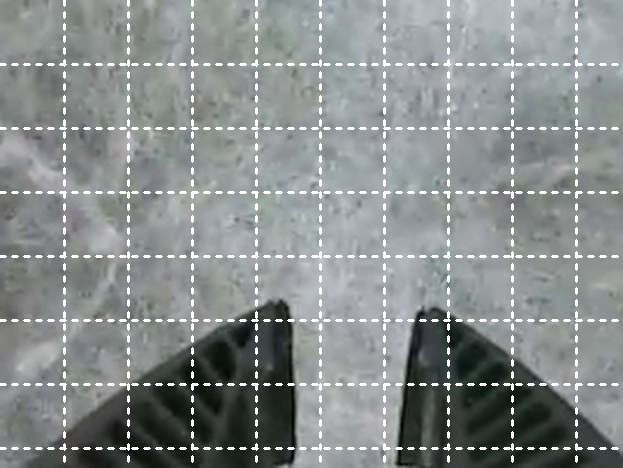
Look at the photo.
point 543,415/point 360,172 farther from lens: point 360,172
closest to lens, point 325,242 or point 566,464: point 566,464
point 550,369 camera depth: 7 in
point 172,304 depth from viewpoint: 8 in
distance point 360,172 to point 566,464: 4 in
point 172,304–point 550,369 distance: 3 in
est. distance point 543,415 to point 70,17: 5 in
